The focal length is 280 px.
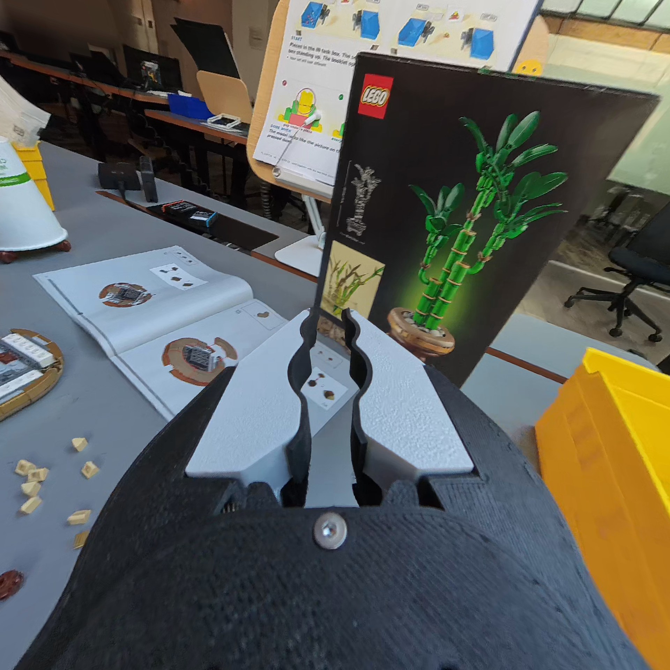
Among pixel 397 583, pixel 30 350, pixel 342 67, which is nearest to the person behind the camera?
pixel 397 583

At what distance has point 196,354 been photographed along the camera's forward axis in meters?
0.295

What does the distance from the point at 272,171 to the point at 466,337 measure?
0.358 metres

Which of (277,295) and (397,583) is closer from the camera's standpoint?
(397,583)

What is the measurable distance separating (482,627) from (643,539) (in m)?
0.193

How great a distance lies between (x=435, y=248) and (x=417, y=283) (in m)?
0.034

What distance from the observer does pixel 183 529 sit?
0.177ft

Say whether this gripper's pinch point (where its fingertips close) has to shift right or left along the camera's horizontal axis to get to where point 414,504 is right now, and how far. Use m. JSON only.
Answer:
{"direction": "right", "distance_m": 0.018}

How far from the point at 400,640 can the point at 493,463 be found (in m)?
0.040

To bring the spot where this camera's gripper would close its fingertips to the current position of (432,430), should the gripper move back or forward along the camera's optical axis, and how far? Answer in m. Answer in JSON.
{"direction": "back", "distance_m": 0.080}

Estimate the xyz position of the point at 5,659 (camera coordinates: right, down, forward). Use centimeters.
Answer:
(-15.6, 15.3, 13.3)

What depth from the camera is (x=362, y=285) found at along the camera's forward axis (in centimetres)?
29.5

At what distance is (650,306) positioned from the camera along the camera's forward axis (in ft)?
9.189

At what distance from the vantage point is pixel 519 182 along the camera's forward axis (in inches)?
7.42

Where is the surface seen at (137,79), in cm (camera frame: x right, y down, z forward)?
(-178.1, -230.0, 253.3)

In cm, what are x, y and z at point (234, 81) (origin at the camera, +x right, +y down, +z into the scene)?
(-59.1, -149.4, 165.7)

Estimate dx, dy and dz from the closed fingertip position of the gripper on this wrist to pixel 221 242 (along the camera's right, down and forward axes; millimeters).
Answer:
(-207, -157, 362)

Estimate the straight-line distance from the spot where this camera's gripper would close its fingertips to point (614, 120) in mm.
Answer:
188

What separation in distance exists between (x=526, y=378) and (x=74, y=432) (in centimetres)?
47.6

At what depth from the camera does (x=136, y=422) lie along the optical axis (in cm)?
23.0

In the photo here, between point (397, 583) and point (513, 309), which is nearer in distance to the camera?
point (397, 583)

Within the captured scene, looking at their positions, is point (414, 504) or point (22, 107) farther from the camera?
point (22, 107)

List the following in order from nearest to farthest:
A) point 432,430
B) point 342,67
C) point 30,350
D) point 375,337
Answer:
point 432,430
point 375,337
point 30,350
point 342,67

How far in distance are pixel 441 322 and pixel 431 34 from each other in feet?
1.077

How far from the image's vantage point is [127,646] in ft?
0.126

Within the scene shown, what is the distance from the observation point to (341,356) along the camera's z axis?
1.102ft

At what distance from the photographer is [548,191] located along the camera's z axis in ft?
0.598
